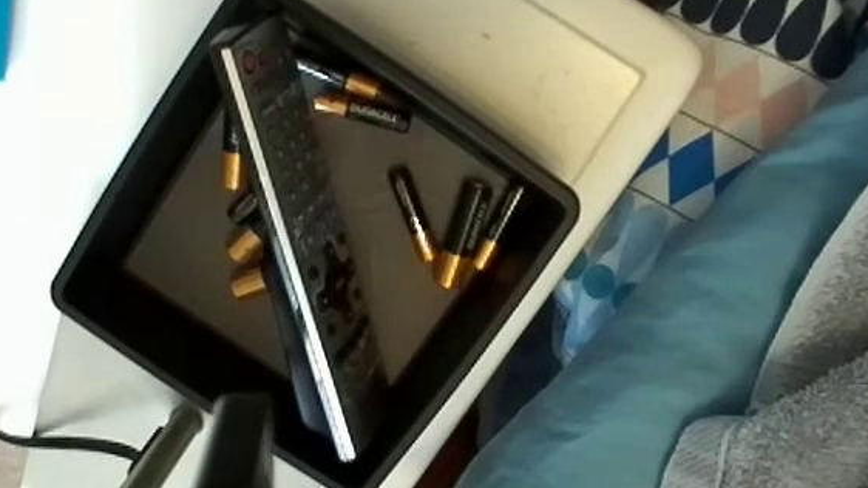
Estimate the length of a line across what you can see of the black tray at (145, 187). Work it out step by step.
Real size ≈ 17.4 cm
Opposite edges: (142, 128), (481, 360)
Apparent size = √((481 - 142)² + (360 - 128)²) = 411 px
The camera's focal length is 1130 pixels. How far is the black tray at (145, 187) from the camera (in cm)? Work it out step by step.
Distance = focal length × real size / apparent size = 1130 × 17.4 / 411 = 47.8 cm
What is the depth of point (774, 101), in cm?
54.2
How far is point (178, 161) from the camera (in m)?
0.521
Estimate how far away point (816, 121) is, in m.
0.494
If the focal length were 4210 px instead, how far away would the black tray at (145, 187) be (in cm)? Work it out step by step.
Distance = focal length × real size / apparent size = 4210 × 17.4 / 411 = 178.2 cm
